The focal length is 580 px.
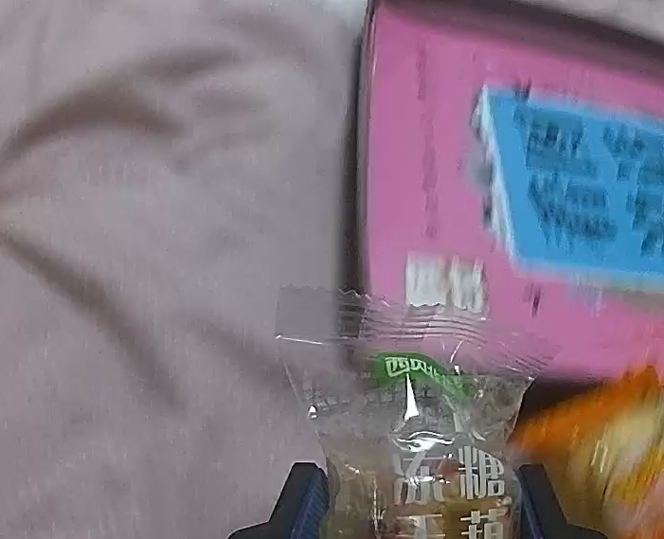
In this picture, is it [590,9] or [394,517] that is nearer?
[394,517]

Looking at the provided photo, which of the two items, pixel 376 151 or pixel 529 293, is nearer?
pixel 529 293

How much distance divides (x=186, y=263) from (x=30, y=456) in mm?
83

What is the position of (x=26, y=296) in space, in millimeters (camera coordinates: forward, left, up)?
(186, 108, -7)

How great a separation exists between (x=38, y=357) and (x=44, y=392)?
0.01 m

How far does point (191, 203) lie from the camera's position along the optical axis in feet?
0.72

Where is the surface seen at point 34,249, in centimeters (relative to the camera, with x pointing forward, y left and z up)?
(19.7, 11.1, 1.0)

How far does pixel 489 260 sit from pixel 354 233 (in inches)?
2.10

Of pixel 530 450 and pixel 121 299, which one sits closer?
pixel 530 450

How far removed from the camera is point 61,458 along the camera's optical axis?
6.28 inches

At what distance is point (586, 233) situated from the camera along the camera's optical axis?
23.5 cm

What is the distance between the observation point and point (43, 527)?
14.7cm

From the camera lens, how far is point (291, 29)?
0.27 m

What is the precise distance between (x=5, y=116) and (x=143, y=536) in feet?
0.63

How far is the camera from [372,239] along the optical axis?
0.22 metres

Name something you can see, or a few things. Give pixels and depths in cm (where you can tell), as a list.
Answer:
- pink book [531, 134]: 26.8 cm
- pink patterned bedspread [57, 154]: 23.0 cm
- orange packet [635, 457]: 13.7 cm
- shallow box [372, 138]
- clear-wrapped candy packet [425, 486]

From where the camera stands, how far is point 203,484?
15.1cm

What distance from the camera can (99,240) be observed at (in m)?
0.20
